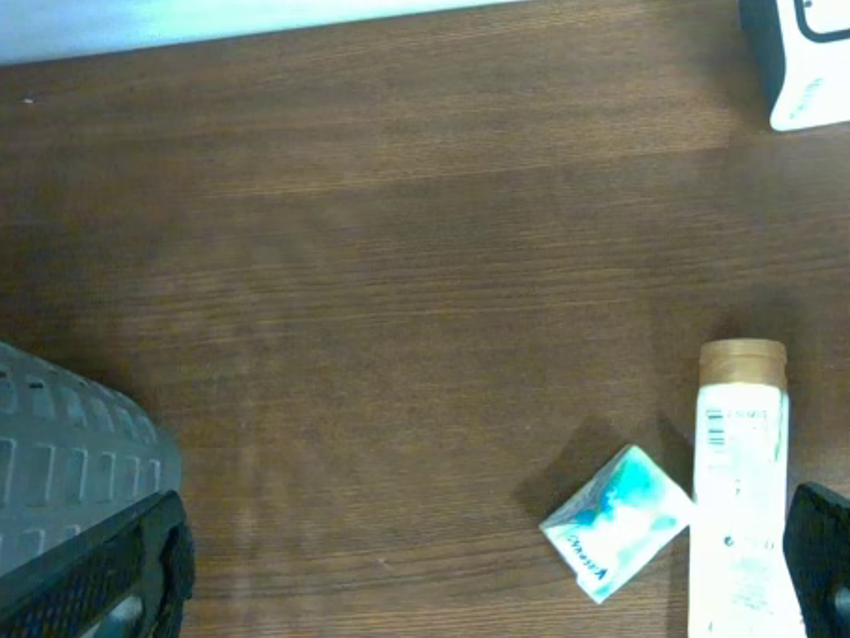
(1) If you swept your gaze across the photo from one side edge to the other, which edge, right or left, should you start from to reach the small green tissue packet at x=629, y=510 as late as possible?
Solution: Left
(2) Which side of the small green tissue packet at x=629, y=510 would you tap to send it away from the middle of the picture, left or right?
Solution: Left
